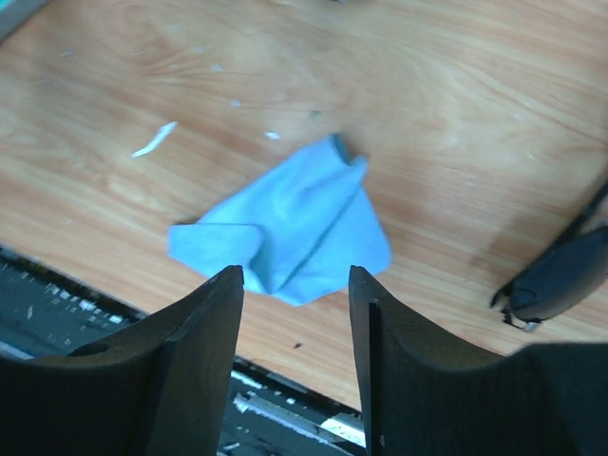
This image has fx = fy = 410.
How far are you from the light-blue cloth at (x=293, y=228)? Measure from the fingertips. Tell me briefly. Around 3.1 inches, I'd say.
